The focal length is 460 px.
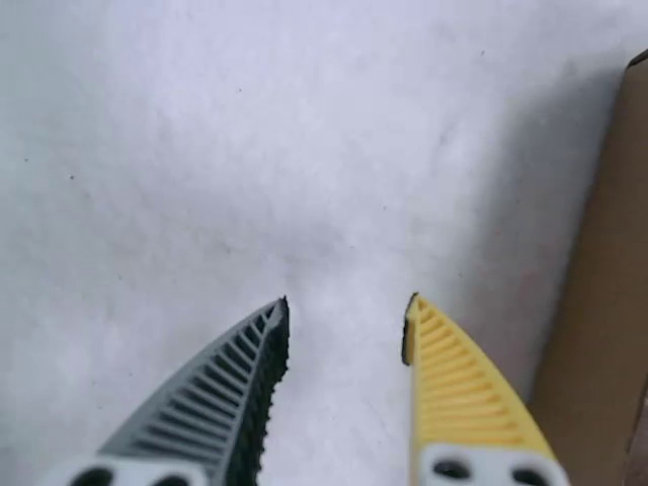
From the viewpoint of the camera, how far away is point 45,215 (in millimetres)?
154

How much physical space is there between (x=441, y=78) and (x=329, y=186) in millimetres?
51

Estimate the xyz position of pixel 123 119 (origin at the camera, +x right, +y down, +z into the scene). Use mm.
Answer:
(-67, -42, 153)

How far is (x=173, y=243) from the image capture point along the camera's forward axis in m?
0.153

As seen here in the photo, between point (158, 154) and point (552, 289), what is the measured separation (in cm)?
13.8

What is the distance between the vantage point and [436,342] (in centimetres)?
11.5

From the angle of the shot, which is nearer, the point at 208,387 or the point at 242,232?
the point at 208,387

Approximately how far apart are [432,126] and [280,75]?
5.3cm

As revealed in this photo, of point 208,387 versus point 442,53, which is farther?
point 442,53

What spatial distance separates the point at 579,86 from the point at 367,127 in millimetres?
71

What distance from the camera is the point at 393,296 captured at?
15.3cm

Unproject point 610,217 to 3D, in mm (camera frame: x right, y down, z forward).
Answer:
(83, -8, 133)

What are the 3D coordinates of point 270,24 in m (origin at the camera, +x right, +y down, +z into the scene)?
(-0.018, -0.073, 0.152)

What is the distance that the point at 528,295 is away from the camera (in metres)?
0.152

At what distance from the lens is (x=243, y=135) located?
153 mm

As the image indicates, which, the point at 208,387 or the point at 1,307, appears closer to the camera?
the point at 208,387

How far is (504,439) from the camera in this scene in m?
0.084

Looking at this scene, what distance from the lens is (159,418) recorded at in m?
0.085

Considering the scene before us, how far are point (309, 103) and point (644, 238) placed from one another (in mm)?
103

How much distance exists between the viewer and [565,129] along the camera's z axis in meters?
0.151

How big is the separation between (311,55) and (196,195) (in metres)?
0.060
